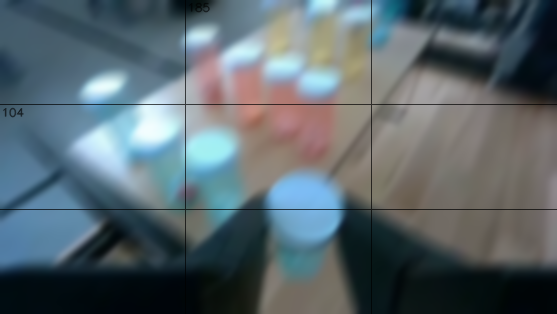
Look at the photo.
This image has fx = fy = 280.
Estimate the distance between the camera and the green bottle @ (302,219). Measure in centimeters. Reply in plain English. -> I'd say 9.3 cm.
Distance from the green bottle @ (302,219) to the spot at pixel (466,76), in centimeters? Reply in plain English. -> About 60.4 cm apart.
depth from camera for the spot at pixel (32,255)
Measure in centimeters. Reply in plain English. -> Roughly 123.8 cm.
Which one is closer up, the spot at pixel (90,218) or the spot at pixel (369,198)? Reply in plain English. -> I'd say the spot at pixel (369,198).
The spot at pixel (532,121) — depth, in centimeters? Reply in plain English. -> The depth is 45.0 cm.
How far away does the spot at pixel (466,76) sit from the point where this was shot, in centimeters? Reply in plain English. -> 54.5 cm from the camera.
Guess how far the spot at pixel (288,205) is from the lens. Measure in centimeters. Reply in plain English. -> Its depth is about 9.6 cm.
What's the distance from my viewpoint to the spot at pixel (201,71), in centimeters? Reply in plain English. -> About 24.6 cm from the camera.
